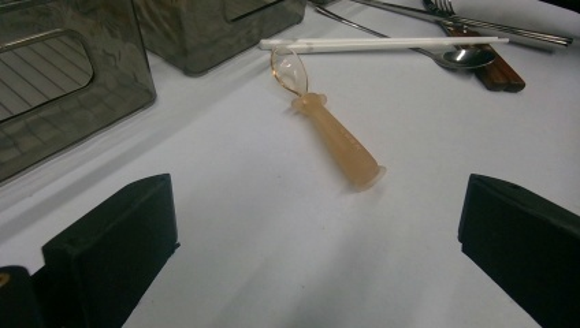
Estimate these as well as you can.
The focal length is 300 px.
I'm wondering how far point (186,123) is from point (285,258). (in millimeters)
The distance is about 109 millimeters.
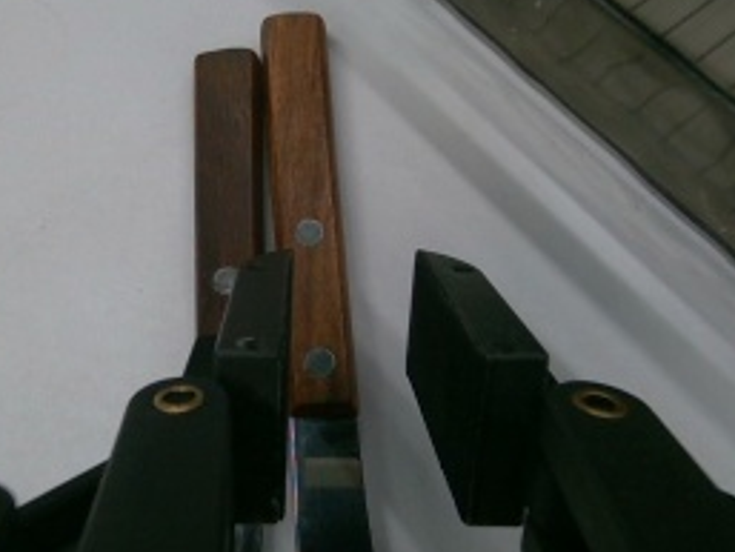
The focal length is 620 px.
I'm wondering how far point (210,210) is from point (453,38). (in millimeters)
The distance is about 77 millimeters.
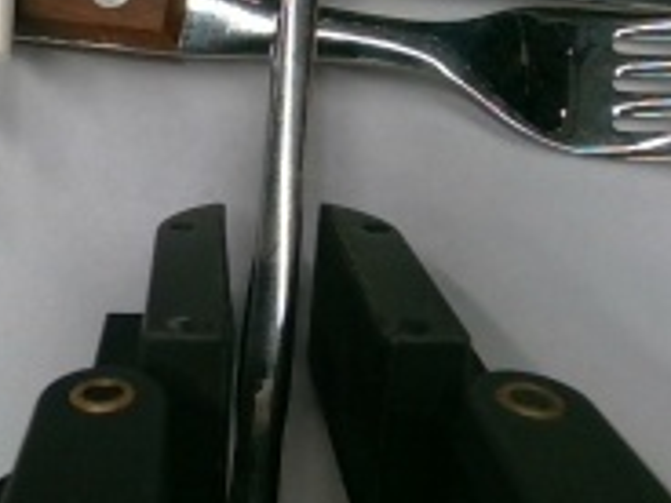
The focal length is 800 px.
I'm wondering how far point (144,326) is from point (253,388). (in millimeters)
The distance is about 18 millimeters.
